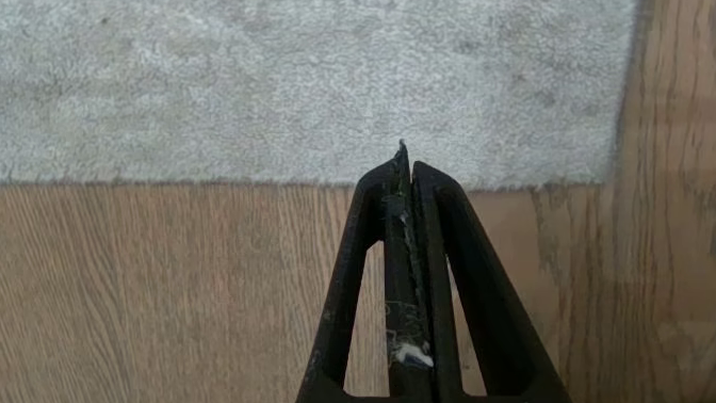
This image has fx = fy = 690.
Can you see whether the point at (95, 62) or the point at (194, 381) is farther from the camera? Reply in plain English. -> The farther one is the point at (194, 381).
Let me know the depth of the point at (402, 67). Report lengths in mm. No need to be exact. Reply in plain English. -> I'd say 445 millimeters.
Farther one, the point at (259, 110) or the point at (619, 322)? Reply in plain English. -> The point at (619, 322) is the farther one.
